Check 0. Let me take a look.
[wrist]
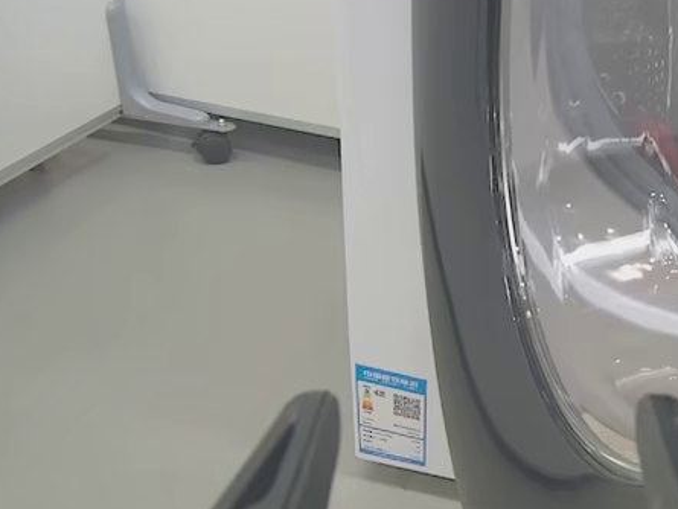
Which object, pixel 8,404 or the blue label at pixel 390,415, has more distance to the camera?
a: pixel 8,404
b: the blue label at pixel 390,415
a: pixel 8,404

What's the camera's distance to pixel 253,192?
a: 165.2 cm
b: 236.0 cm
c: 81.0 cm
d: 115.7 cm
d: 115.7 cm

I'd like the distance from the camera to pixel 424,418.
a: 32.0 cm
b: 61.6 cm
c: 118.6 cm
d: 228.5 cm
b: 61.6 cm

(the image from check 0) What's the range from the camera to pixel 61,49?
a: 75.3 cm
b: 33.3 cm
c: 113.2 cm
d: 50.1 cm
c: 113.2 cm

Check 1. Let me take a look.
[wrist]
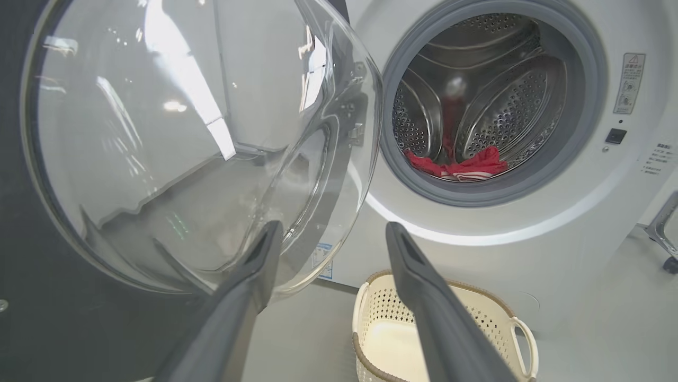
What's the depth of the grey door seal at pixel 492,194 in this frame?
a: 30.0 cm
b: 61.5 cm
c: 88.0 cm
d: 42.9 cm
d: 42.9 cm

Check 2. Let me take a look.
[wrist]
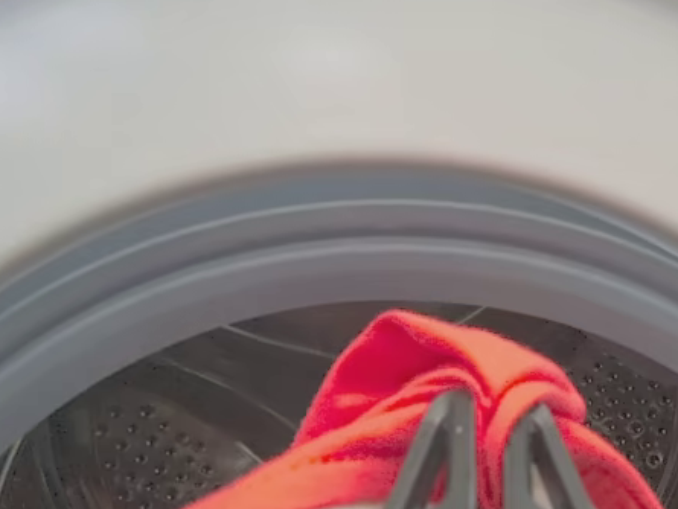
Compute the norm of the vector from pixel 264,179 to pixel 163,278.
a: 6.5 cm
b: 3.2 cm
b: 3.2 cm

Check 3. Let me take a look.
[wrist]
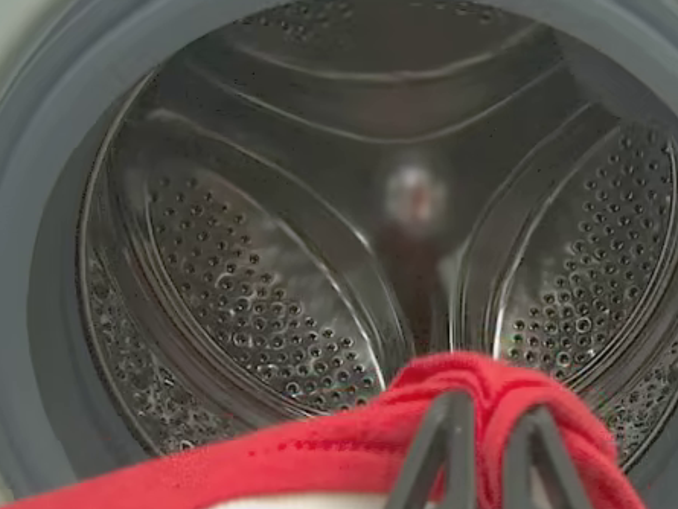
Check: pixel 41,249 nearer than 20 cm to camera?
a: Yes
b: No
b: No

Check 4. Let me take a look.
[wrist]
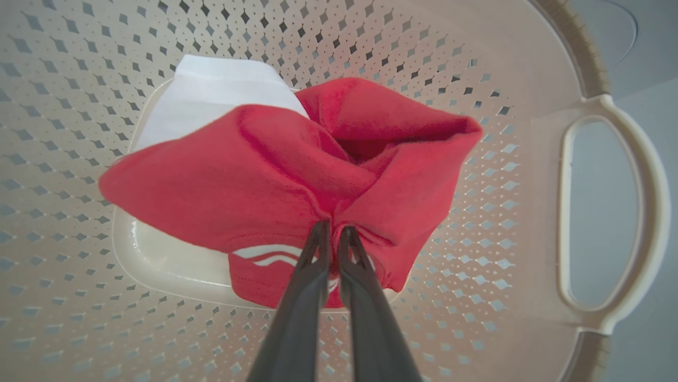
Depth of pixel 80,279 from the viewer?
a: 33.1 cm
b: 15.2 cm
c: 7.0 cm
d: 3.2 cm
b: 15.2 cm

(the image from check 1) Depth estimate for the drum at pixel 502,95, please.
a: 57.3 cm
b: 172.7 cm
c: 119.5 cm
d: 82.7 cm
a: 57.3 cm

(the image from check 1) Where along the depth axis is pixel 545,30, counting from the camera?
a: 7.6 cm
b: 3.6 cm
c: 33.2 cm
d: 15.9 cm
c: 33.2 cm

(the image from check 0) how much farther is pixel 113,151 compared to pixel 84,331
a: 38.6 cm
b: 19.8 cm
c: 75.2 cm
a: 38.6 cm

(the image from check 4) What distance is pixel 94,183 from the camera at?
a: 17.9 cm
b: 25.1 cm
a: 17.9 cm

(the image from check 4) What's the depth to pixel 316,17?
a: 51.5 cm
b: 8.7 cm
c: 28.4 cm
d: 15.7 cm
d: 15.7 cm

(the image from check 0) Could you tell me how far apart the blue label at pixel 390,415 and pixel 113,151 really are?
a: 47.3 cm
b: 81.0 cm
b: 81.0 cm

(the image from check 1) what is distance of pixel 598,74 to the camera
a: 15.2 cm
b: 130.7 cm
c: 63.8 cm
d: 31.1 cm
d: 31.1 cm

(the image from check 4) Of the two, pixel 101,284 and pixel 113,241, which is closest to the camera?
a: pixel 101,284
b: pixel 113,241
a: pixel 101,284

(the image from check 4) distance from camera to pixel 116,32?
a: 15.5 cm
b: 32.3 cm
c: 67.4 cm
a: 15.5 cm

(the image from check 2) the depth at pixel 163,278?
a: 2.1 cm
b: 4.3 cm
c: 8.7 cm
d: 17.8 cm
d: 17.8 cm

